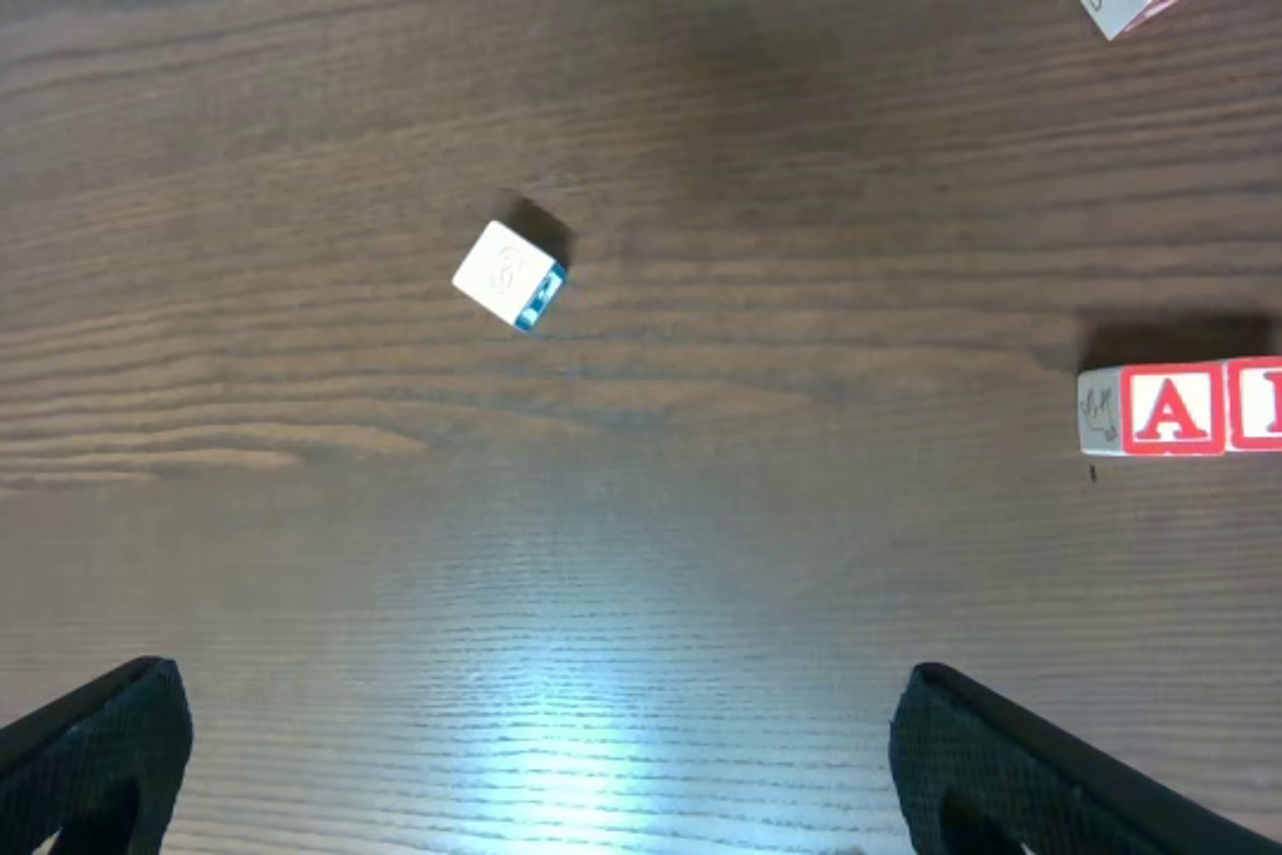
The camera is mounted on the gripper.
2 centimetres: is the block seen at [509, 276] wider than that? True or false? True
